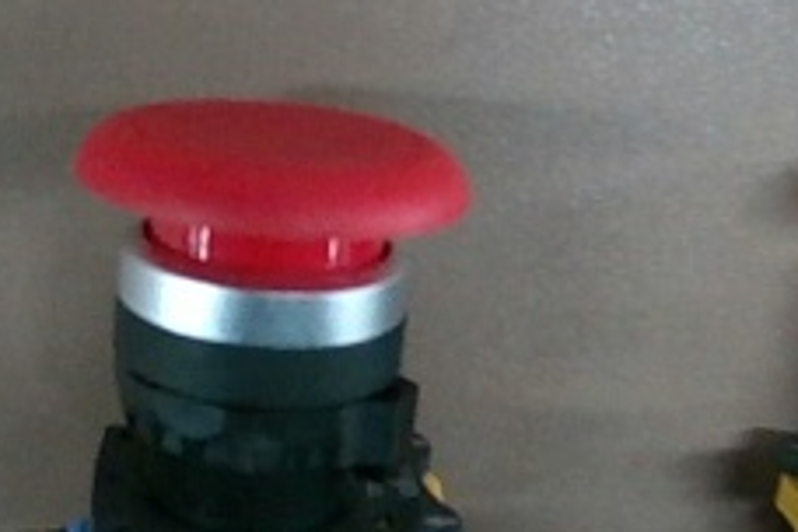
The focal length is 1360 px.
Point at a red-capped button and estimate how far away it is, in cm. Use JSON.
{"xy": [257, 190], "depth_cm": 12.2}
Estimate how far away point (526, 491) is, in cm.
16.5
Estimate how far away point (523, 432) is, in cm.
16.4
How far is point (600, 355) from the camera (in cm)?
16.3
